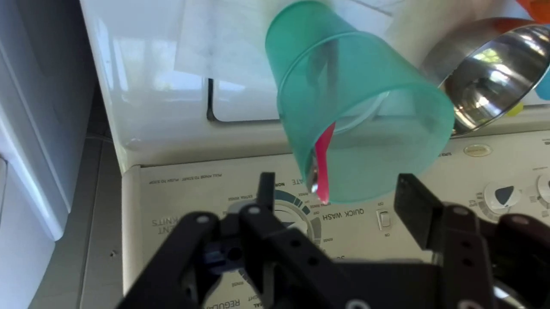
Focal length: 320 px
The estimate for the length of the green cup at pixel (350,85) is 14.7 cm.
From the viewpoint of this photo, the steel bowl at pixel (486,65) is 30.5 cm away.
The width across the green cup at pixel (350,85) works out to 8.1 cm.
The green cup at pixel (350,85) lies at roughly 15.4 cm from the camera.
